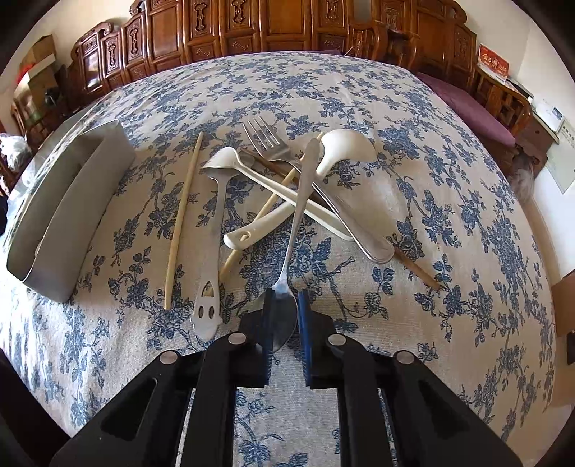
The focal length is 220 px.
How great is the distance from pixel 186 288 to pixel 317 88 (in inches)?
13.06

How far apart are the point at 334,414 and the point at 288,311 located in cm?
6.9

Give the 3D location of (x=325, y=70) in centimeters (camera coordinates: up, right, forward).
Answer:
(34.6, 7.8, 34.1)

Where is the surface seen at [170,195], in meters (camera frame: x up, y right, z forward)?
(0.042, -0.103, 0.176)

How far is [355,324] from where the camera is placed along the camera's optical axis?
0.397ft

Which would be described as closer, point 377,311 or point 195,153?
point 377,311

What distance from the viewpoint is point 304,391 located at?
0.337 feet

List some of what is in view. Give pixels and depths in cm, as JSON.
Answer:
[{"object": "white plastic fork", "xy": [223, 159], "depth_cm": 16.3}, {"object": "pierced handle", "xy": [210, 259], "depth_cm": 14.4}, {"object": "metal spoon", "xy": [299, 212], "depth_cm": 15.0}, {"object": "metal fork", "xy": [266, 138], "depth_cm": 21.0}, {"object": "table", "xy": [467, 251], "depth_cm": 14.2}, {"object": "white ladle-shaped spoon", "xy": [345, 147], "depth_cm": 16.6}]

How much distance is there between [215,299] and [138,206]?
0.125 m

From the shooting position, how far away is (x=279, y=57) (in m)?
0.403

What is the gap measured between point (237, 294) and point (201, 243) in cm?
4.8

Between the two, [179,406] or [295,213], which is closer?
[179,406]

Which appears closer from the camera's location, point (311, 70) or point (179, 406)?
point (179, 406)

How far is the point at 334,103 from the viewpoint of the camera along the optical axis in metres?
0.254

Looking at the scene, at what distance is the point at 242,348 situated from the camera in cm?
7.3

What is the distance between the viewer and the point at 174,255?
144 mm

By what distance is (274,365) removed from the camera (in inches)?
4.37

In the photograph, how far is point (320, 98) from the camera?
0.262m
